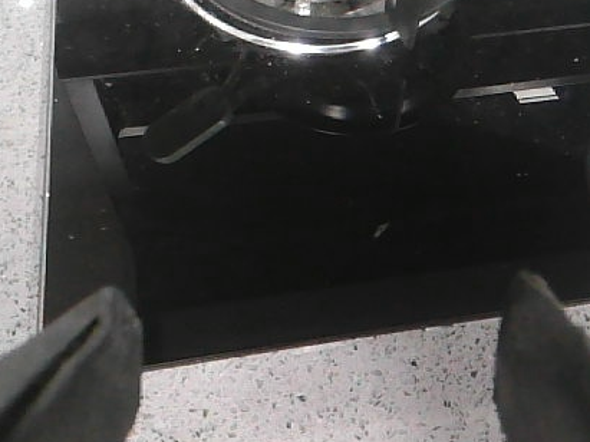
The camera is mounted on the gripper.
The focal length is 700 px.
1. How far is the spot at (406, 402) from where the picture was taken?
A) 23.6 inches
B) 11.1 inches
B)
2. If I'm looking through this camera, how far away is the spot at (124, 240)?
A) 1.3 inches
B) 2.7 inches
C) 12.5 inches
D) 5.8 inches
C)
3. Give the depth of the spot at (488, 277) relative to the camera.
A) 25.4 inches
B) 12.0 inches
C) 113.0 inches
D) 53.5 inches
B)
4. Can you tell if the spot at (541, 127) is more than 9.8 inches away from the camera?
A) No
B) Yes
B)
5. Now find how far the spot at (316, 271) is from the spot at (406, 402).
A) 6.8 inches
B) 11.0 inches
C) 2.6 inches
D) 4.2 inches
C)
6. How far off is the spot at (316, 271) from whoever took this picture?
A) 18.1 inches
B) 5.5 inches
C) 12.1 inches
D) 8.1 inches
C)
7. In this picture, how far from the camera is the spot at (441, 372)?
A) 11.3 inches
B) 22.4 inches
A)
